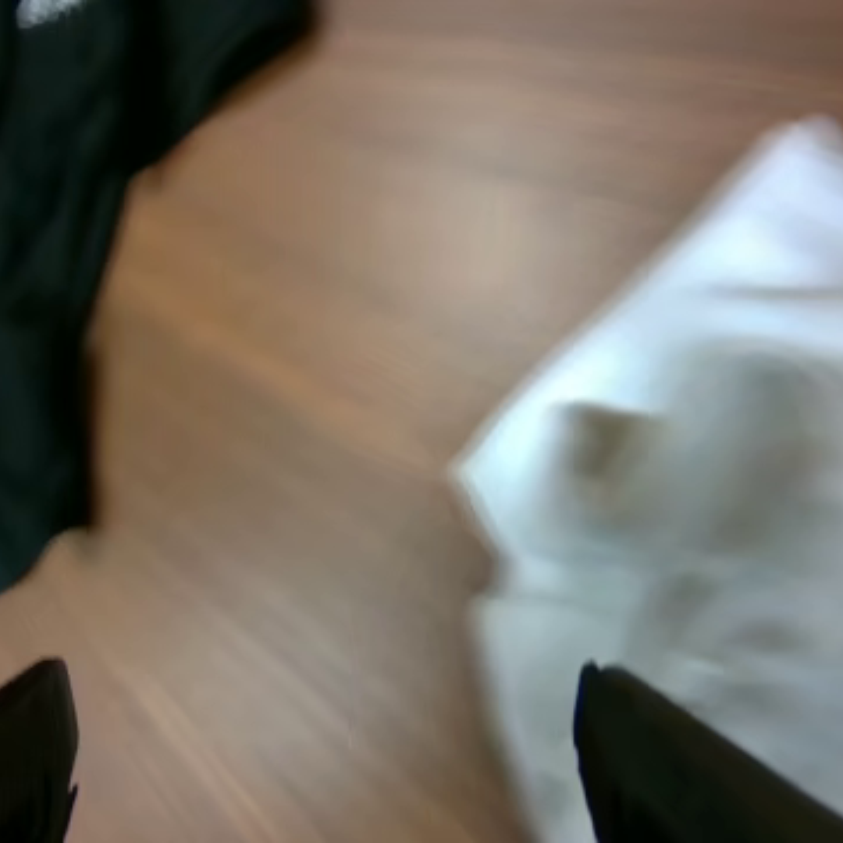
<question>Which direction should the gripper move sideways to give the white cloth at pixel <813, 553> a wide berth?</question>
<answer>left</answer>
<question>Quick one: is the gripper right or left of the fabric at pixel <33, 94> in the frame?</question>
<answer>right</answer>
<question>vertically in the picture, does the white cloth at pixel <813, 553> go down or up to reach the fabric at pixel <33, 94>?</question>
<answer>up</answer>
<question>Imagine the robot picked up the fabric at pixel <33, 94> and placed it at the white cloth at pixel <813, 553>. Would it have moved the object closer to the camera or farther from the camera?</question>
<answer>closer</answer>
